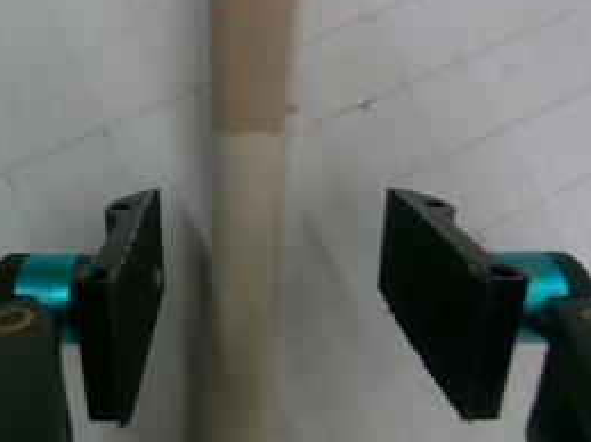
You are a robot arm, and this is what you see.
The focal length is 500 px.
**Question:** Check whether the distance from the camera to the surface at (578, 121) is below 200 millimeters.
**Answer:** yes

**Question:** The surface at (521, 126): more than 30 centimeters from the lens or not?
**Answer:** no

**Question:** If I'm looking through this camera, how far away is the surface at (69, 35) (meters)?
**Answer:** 0.110 meters, roughly.

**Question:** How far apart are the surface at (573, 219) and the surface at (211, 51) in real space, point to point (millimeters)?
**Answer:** approx 96 millimeters

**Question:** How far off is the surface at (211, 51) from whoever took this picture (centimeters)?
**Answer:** 11.6 centimeters or so.

